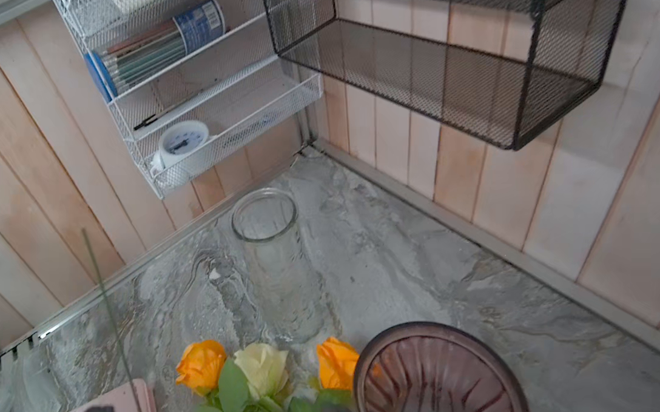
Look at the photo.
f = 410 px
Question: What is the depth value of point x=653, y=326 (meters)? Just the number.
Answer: 0.56

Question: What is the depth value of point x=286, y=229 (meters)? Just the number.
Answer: 0.43

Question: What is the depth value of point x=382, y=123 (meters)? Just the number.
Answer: 0.70

